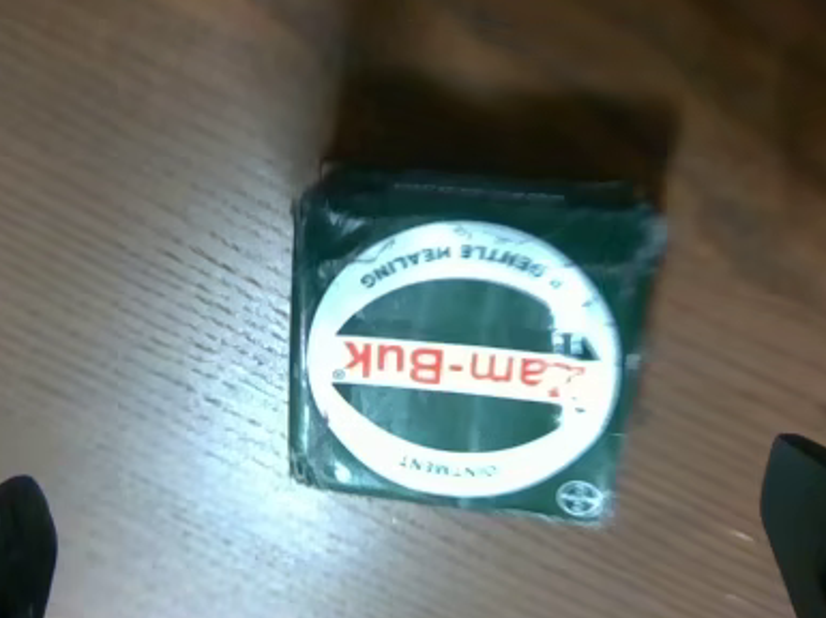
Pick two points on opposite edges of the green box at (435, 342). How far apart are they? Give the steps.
Actual span ≈ 6.3 cm
Opposite edges: (291, 334), (640, 355)
Apparent span = √((640 - 291)² + (355 - 334)²) = 350 px
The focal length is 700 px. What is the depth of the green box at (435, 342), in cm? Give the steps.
Depth = focal length · actual span / apparent span = 700 · 6.3 / 350 = 12.6 cm
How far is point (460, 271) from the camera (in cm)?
12.0
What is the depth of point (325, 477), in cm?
13.9
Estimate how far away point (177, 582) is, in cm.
18.5
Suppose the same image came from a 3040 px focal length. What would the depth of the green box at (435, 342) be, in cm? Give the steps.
Depth = focal length · actual span / apparent span = 3040 · 6.3 / 350 = 54.7 cm
